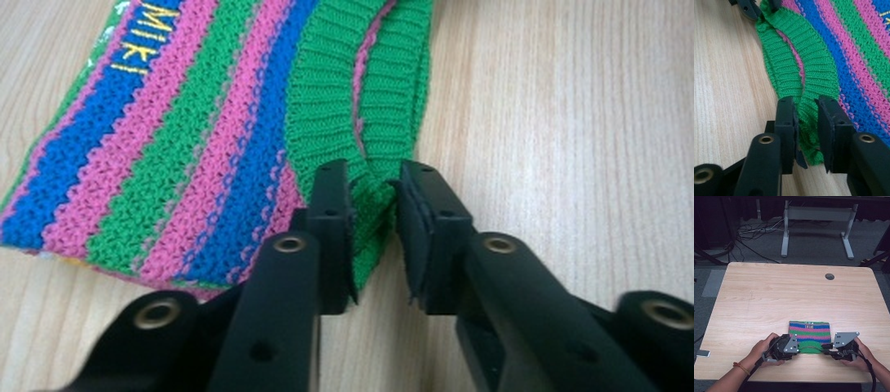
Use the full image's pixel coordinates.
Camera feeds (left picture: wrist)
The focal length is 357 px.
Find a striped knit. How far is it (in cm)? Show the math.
Position in the image: (164, 147)
Opposite edges: (28, 149), (413, 149)
Size in the image = 413 − 28 = 385 px
Physical size ≈ 13.1 cm
Depth = focal length × physical size / size in the image = 357 × 13.1 / 385 = 12.1 cm
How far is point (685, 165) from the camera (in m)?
0.109
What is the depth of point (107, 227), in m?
0.114
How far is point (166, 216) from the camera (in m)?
0.116
